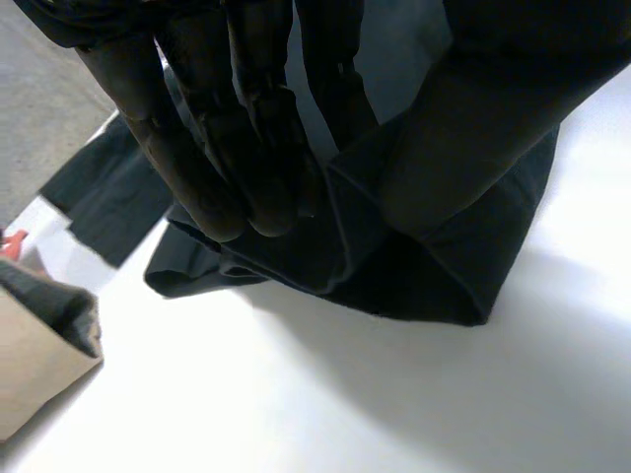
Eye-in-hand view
Prompt: What is the true 3D distance from pixel (350,331) to pixel (380,327) (millimetres)? No need to be exact. Don't use digits.
Response: Thirteen millimetres.

Prompt: Camera distance of pixel (585,217) (millimetres)? No need to be exact. Don't use digits.
Response: One hundred forty-four millimetres.

Prompt: Need to know the nearer one: pixel (414,348) or pixel (501,414).
Response: Pixel (501,414).

Prompt: Based on this photo, what's the distance between pixel (501,414) and pixel (414,348) (millimetres)? No need to be exact. Don't use digits.
Response: Thirty-five millimetres.

Prompt: Work out how far pixel (242,427) is from the camera's viewpoint. (Unit: millimetres) No need to be exact. Don't use digits.
Response: One hundred fifty-nine millimetres.

Prompt: which one is more distant pixel (34,207) or pixel (350,331)
Response: Pixel (34,207).

Prompt: Pixel (380,327) is how far from the camera (millimetres)? No need to be exact. Don't use digits.
Response: One hundred fifty-six millimetres.

Prompt: What is the direct line distance between pixel (585,217) and pixel (34,207) (millimetres)? No need to be exact. Don't use digits.
Response: Six hundred eighty-two millimetres.

